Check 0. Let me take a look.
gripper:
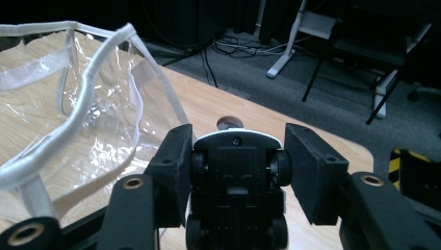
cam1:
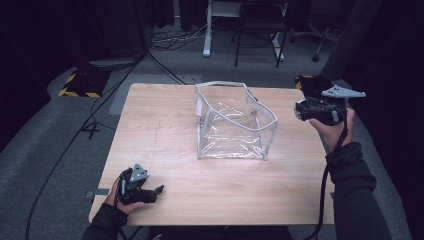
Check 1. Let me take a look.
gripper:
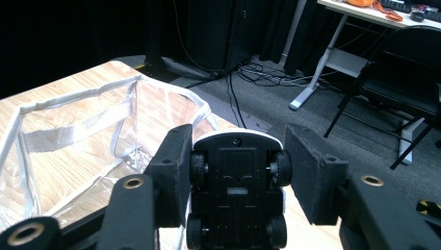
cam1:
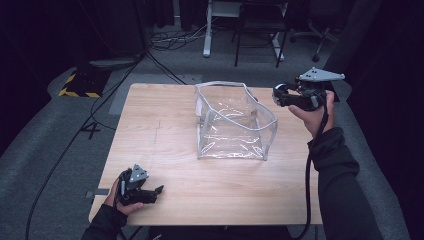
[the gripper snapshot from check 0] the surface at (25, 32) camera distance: 26.8 cm
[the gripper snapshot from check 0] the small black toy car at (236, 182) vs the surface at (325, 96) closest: The small black toy car at (236, 182)
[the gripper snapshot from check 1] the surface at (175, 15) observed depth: 144.6 cm
